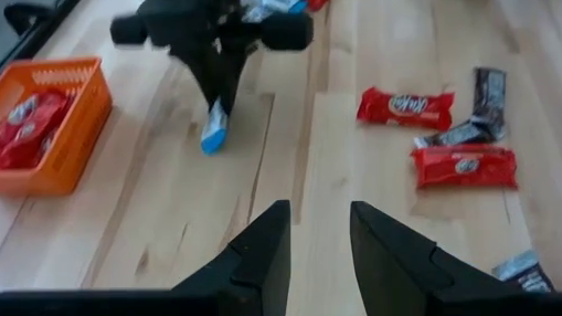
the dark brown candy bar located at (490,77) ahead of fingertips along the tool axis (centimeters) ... 27
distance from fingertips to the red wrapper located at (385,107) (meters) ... 0.26
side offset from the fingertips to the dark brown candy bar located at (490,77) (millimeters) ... right: 194
